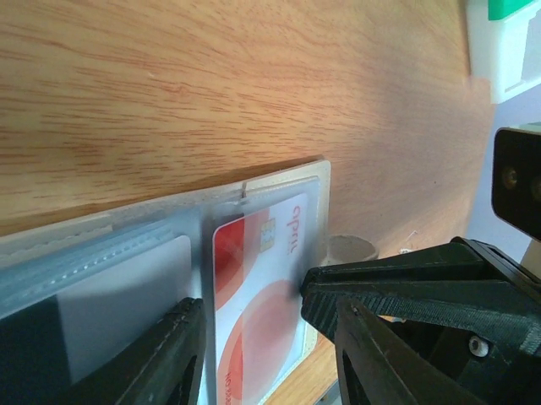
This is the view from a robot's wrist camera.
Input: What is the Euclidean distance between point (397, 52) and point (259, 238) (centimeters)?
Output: 14.7
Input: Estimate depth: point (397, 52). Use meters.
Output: 0.190
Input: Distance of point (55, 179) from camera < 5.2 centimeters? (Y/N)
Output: N
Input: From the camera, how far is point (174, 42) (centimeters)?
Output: 8.3
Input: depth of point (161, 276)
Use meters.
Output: 0.085
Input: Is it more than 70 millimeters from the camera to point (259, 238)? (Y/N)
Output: Y
